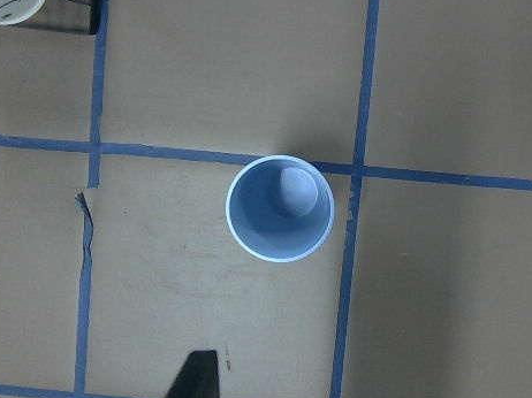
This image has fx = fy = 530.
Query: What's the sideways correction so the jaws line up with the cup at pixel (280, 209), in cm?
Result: About 6.6cm left.
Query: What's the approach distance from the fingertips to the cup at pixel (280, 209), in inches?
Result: 13.0in ahead.
